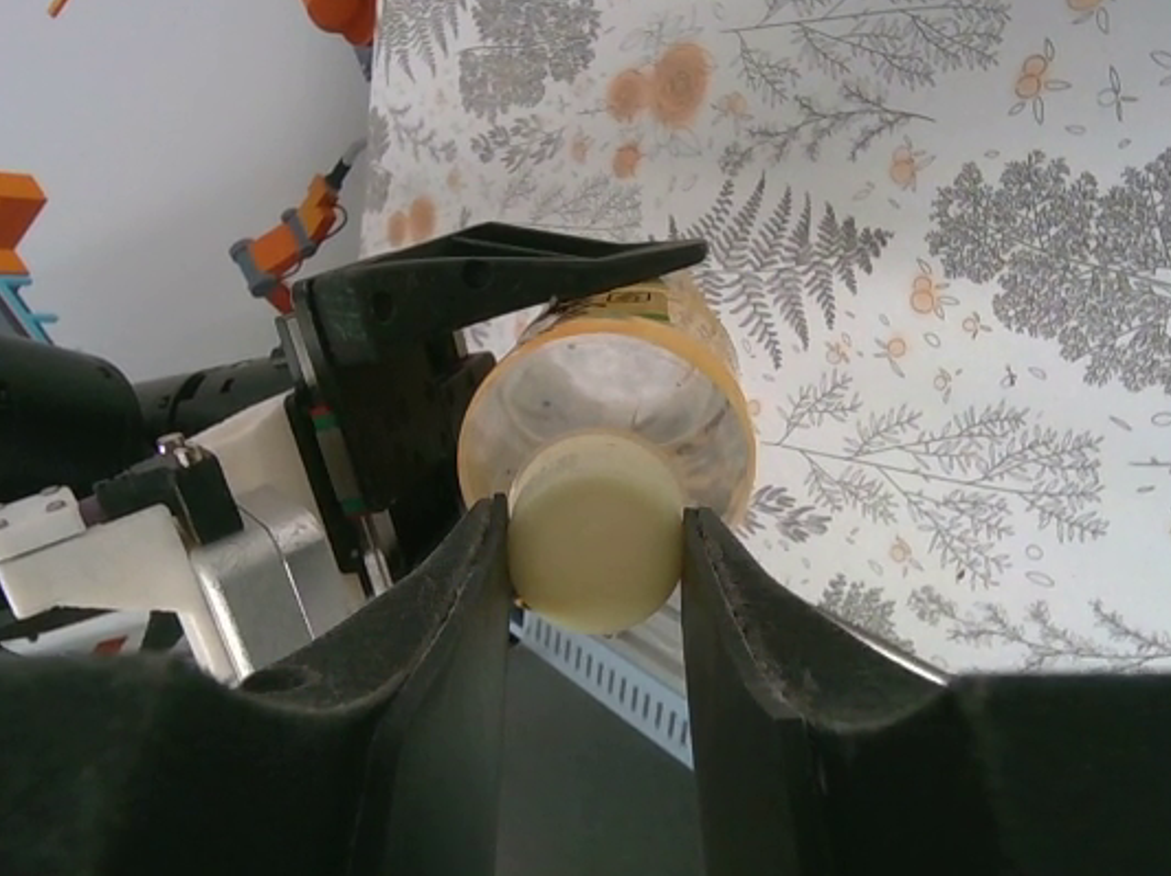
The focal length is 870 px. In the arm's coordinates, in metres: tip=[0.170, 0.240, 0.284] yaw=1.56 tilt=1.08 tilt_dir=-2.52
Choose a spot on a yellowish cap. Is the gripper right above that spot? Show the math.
Yellowish cap: at (592, 532)
Where the gripper would land: (741, 493)
Error right in the image ≈ 0.008 m (measured parallel to the ground, though from here the point appears left of the landing spot)
Error up in the image ≈ 0.000 m
Image right, in the arm's axes = (cos(yaw), sin(yaw)) = (cos(1.56), sin(1.56)) = (0.011, 1.000)
Image up, in the arm's axes = (-sin(yaw), cos(yaw)) = (-1.000, 0.011)
Move = error right × image right + error up × image up = 0.008 × (0.011, 1.000) + 0.000 × (-1.000, 0.011) = (0.000, 0.008) m
Target = tip + move = (0.170, 0.240) + (0.000, 0.008) = (0.170, 0.248) m
Distance to move = √(0.000² + 0.008²) = 0.008 m
Lined up (within 0.02 m)? 0.008 < 0.02, so yes
